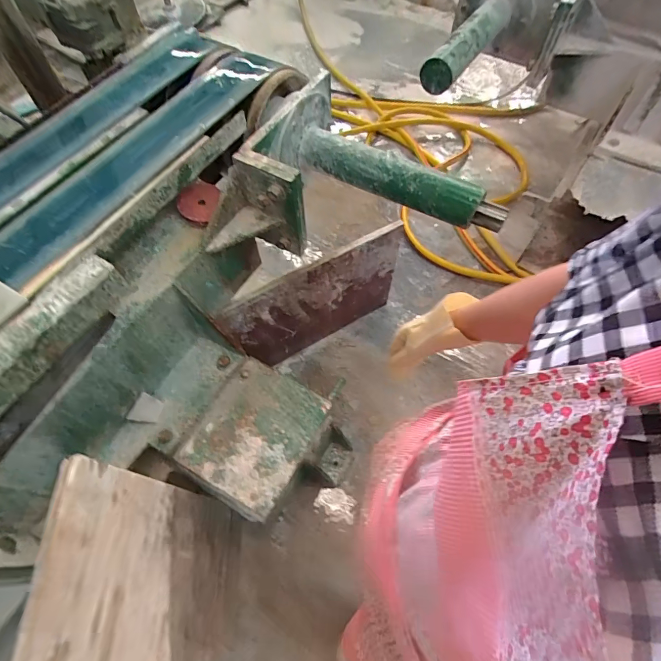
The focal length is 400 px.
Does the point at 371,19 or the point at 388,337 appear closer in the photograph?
the point at 388,337

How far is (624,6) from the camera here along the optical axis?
1013 millimetres

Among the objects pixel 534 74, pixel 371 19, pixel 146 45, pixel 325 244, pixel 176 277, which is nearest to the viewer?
pixel 176 277

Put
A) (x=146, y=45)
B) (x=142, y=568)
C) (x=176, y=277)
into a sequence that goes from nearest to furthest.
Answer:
(x=142, y=568) < (x=176, y=277) < (x=146, y=45)

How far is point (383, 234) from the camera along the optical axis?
3.511 feet

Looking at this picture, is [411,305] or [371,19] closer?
[411,305]

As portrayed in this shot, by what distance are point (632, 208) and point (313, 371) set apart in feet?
3.550

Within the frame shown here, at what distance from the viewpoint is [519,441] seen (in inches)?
7.80

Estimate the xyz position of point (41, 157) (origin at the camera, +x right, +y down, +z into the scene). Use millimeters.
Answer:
(-493, -296, 681)

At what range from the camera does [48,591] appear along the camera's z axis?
17.70 inches

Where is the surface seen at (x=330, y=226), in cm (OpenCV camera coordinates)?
(0.1, -42.0, 160.9)

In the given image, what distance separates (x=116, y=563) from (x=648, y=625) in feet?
2.061

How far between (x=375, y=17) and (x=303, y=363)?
2076 millimetres

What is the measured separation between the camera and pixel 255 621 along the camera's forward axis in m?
0.991

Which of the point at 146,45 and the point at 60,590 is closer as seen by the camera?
the point at 60,590

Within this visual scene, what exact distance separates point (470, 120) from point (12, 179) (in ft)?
6.348

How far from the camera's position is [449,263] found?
1512 millimetres

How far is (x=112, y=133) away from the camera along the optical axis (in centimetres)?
71.6

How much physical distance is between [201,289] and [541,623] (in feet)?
2.687

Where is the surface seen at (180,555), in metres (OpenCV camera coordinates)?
(-0.281, 0.423, 0.752)

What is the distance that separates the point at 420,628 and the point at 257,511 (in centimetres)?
50.7

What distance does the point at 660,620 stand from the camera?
141 mm

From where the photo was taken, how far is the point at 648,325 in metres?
0.175
